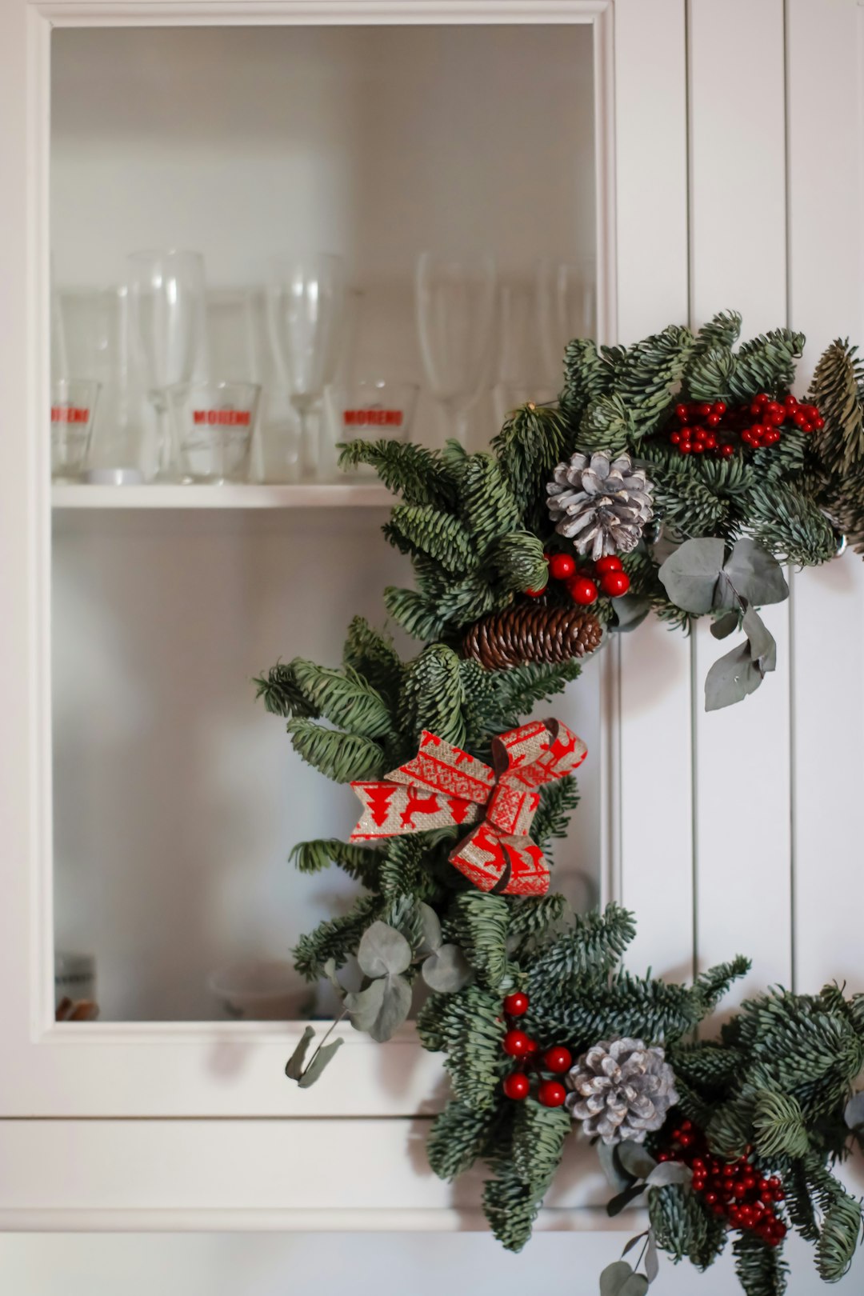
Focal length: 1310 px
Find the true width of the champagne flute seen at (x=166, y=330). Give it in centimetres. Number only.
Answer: 5.0
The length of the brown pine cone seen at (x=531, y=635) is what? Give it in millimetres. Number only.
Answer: 90
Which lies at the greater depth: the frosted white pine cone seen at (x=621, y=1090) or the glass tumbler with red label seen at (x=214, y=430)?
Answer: glass tumbler with red label
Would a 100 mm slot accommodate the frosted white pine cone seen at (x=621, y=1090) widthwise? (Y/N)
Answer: Y
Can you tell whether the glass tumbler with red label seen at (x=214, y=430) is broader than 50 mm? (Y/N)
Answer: Y
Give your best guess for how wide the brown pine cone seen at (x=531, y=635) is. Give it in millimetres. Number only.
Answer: 38
